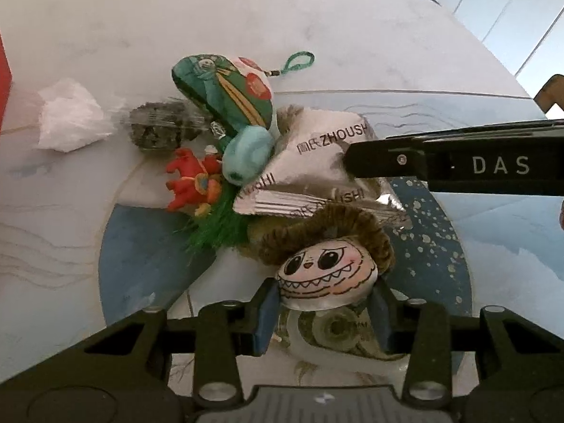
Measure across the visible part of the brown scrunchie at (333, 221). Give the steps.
Actual size ≈ 5.5 cm
Edges: (269, 231), (389, 241)
Apparent size = sqrt((389 - 269)^2 + (241 - 231)^2) = 120 px
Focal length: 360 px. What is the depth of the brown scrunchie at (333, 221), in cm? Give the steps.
Depth = focal length * actual size / apparent size = 360 * 5.5 / 120 = 16.5 cm
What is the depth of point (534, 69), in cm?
171.8
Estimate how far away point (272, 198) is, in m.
0.18
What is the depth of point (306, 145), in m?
0.18
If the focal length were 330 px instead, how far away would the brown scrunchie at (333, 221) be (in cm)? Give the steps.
Depth = focal length * actual size / apparent size = 330 * 5.5 / 120 = 15.1 cm
